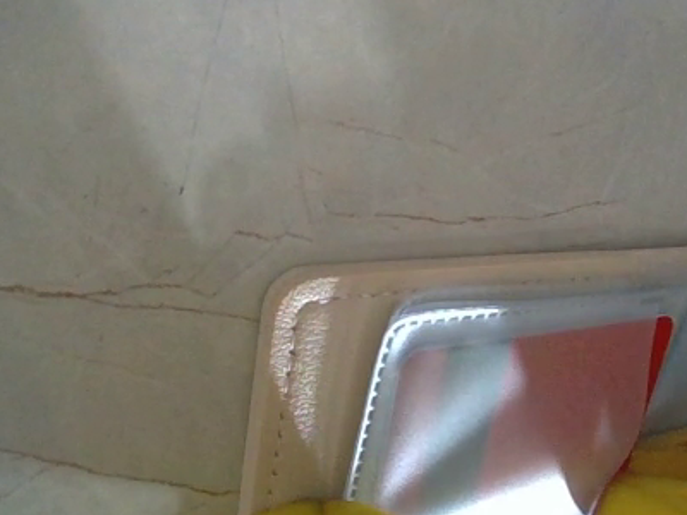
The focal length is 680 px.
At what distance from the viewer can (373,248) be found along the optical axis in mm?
82

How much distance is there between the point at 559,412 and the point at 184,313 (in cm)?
6.7

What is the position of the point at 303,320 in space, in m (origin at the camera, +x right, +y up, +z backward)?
(-0.005, -0.008, -0.080)

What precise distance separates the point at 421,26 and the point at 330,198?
0.021 m

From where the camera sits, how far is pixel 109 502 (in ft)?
0.250

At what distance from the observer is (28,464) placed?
0.069 meters

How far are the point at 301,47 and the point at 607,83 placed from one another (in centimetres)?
4.6

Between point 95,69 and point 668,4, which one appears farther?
point 668,4

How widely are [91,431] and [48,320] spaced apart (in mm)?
15

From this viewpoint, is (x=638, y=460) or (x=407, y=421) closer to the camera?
(x=407, y=421)

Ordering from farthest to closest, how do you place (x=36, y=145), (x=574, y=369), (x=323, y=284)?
(x=574, y=369), (x=323, y=284), (x=36, y=145)

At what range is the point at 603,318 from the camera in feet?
0.355

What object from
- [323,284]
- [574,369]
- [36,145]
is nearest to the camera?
[36,145]

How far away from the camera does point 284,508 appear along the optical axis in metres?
0.085

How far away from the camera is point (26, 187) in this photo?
0.059 metres

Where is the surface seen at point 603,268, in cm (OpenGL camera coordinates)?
(4.0, -0.2, -10.4)

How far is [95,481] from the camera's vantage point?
0.074 meters

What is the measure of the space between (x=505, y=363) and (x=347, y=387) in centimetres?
2.7

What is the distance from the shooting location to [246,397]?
3.18 inches

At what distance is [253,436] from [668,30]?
0.077m

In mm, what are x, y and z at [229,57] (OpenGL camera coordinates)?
(-11, 19, -64)

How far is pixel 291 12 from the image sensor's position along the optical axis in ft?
0.216

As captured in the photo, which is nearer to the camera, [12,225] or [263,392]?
[12,225]
